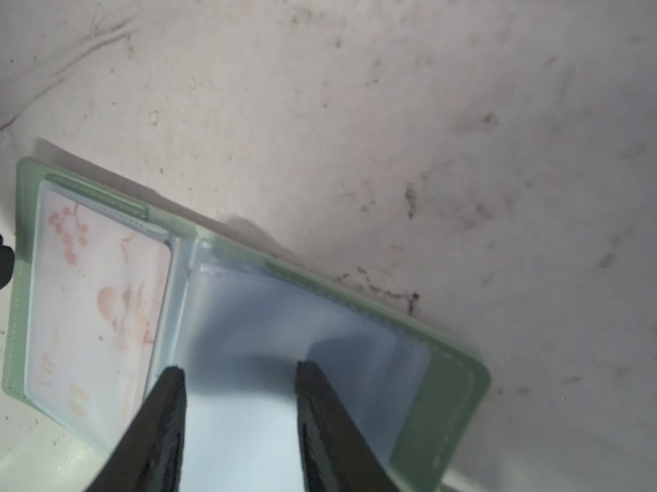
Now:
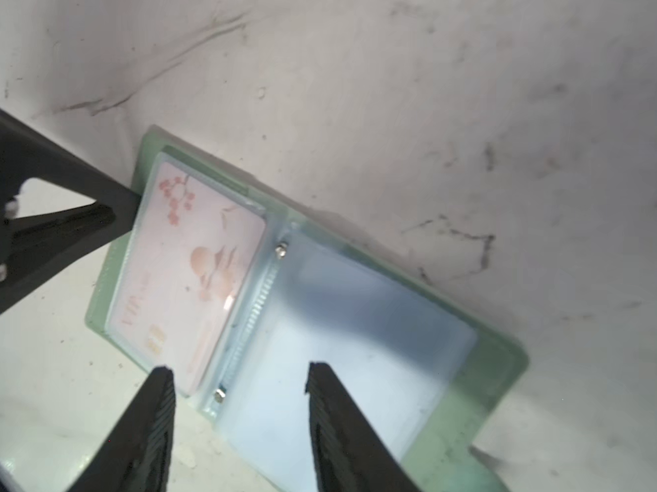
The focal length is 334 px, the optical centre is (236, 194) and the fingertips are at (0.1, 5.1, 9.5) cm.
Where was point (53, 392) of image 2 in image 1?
out of view
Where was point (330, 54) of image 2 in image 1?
[226, 71]
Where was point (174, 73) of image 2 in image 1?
[59, 92]
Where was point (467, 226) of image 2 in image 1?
[389, 283]
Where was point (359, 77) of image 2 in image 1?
[261, 100]
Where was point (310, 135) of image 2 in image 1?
[211, 165]
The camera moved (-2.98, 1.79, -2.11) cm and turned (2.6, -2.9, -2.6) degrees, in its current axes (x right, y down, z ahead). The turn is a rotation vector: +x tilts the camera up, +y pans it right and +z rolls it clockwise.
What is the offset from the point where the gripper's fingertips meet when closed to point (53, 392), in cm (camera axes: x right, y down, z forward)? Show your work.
In image 1: out of view, so can't triangulate
Estimated depth ≈ 21.1 cm
Right of the camera ≈ -11.6 cm
Down from the camera ≈ 11.8 cm
From the fingertips = (right, down, depth) - fingertips = (-11.6, 11.8, 21.1) - (0.1, 5.1, 9.5) = (-11.7, 6.7, 11.6) cm
If I closed now, would that point be between the fingertips? no
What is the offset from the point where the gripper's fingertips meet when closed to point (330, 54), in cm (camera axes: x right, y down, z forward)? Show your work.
In image 1: (226, 71)
Lens distortion: small
Without the rotation = (226, 71) rotated by (-2.6, 2.9, 2.6) degrees = (248, 88)
Parallax in x = 248 - 330 = -82 px
Pixels from centre = 248 - 236 = 12 px
Depth = (focal length · move right - pixels from centre · move ahead) / parallax = (334 · (-2.98) - 12 · (-2.11)) / (-82) = (-995.32 - (-25.32)) / (-82) = -970 / (-82) = 11.8 cm
Right of the camera ≈ 3.3 cm
Down from the camera ≈ -4.6 cm
From the fingertips = (right, down, depth) - fingertips = (3.3, -4.6, 11.8) - (0.1, 5.1, 9.5) = (3.2, -9.7, 2.3) cm
If I closed now, would that point be between the fingertips? no
